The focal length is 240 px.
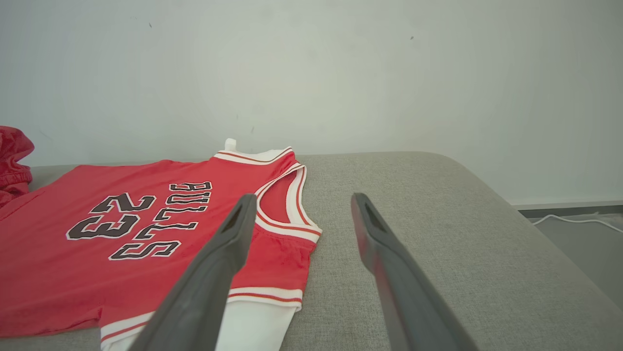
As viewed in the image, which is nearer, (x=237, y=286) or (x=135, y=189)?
(x=237, y=286)

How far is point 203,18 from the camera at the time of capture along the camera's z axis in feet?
1.597

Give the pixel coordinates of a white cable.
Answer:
(584, 221)

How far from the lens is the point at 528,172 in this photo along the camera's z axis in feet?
2.276

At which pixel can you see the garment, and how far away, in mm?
[121,234], 268 mm

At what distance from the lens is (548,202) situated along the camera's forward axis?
2.462 ft

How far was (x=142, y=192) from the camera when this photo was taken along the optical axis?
340 mm

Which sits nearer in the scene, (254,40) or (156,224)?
(156,224)

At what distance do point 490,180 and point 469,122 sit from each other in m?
0.215

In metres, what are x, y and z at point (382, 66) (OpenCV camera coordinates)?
(0.163, -0.245, 0.540)

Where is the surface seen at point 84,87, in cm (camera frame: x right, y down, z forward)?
(-53.3, -20.6, 54.7)

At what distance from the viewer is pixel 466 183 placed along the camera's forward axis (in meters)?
0.381

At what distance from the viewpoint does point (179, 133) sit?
0.610 metres

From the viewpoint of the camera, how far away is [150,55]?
0.518 meters

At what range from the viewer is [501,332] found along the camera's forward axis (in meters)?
0.191

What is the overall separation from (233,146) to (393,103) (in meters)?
0.390

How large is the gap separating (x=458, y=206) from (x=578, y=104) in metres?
0.613

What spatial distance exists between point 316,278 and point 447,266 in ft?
0.437

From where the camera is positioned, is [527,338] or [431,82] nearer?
[527,338]
